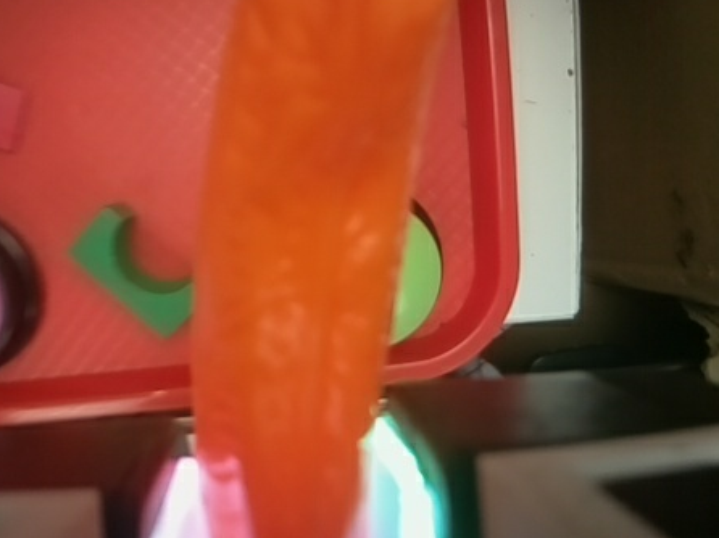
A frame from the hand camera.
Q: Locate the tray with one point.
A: (494,198)
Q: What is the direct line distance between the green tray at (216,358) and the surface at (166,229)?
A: No green tray in view, so I can't say.
